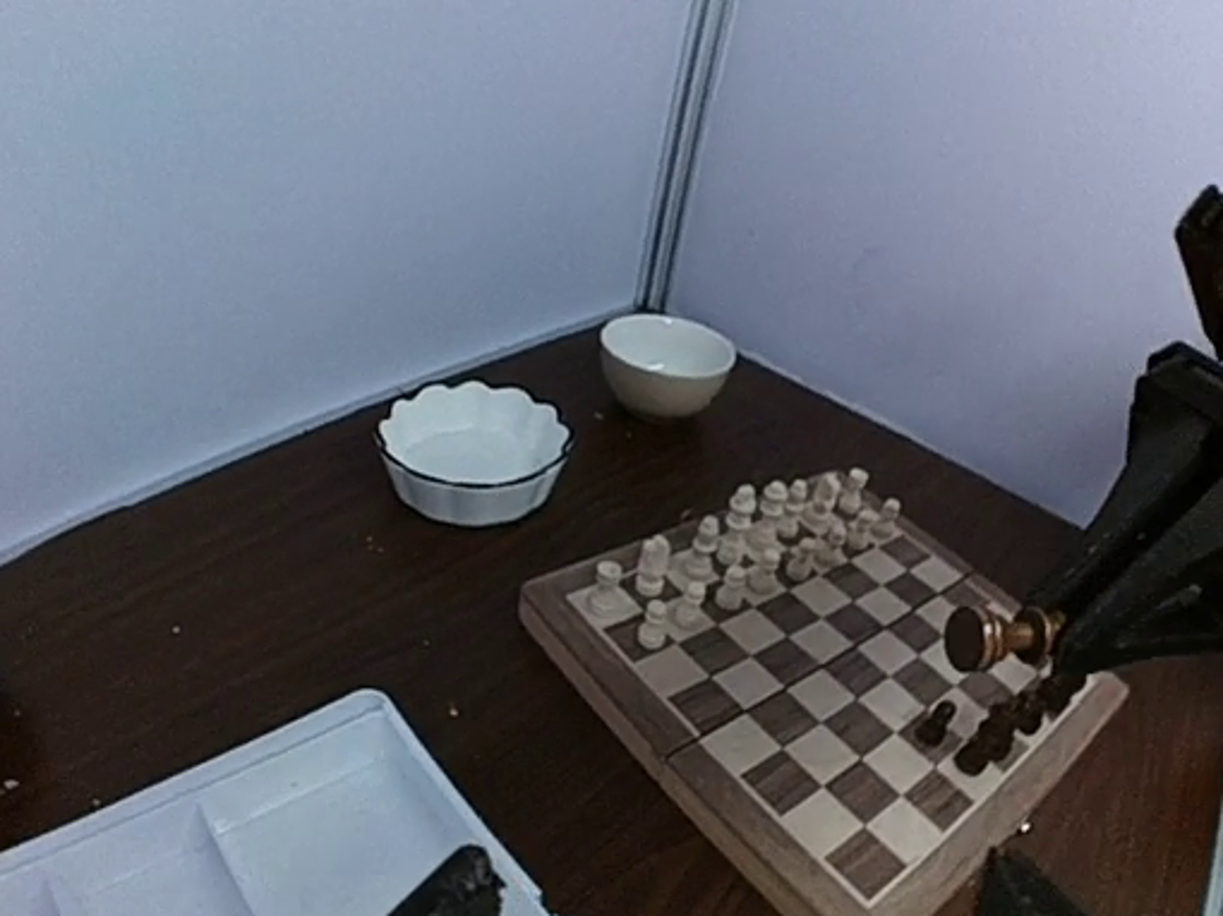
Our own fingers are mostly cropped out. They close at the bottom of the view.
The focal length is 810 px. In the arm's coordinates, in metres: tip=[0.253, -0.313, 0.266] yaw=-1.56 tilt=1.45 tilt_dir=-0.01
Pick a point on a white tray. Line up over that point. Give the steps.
White tray: pixel (195, 902)
Spot straight below the gripper: below the image
Offset right in the image ≈ -0.198 m
Offset up in the image ≈ 0.076 m
Image right, in the arm's axes = (cos(yaw), sin(yaw)) = (cos(-1.56), sin(-1.56)) = (0.011, -1.000)
Image up, in the arm's axes = (-sin(yaw), cos(yaw)) = (1.000, 0.011)
Move = offset right * image right + offset up * image up = -0.198 * (0.011, -1.000) + 0.076 * (1.000, 0.011) = (0.074, 0.199) m
Goal = tip + move = (0.253, -0.313) + (0.074, 0.199) = (0.327, -0.114) m
Length of the move = sqrt(0.074^2 + 0.199^2) = 0.212 m
Lined up before the move (within 0.02 m)? 0.212 >= 0.02, so no
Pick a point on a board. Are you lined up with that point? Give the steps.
Board: pixel (775, 710)
Spot straight below the gripper: below the image
Offset right in the image ≈ 0.061 m
Offset up in the image ≈ 0.240 m
Image right, in the arm's axes = (cos(yaw), sin(yaw)) = (cos(-1.56), sin(-1.56)) = (0.011, -1.000)
Image up, in the arm's axes = (-sin(yaw), cos(yaw)) = (1.000, 0.011)
Move = offset right * image right + offset up * image up = 0.061 * (0.011, -1.000) + 0.240 * (1.000, 0.011) = (0.241, -0.058) m
Goal = tip + move = (0.253, -0.313) + (0.241, -0.058) = (0.494, -0.371) m
Length of the move = sqrt(0.241^2 + (-0.058)^2) = 0.248 m
Lined up (within 0.02 m)? 0.248 >= 0.02, so no
